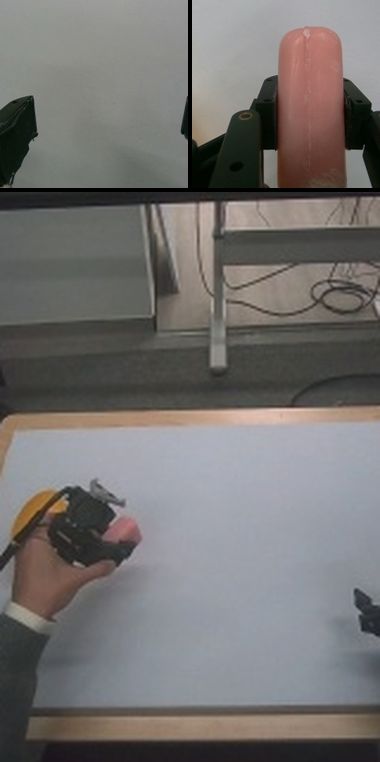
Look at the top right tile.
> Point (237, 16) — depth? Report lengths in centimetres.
21
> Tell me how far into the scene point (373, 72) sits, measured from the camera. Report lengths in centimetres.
18
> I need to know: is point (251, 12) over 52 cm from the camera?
No.
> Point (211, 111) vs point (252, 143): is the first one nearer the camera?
No.
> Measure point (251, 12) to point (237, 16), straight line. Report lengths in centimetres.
2
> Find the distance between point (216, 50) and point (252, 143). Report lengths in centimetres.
17
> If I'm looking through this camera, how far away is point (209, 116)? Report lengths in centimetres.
19
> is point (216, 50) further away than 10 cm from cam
Yes.
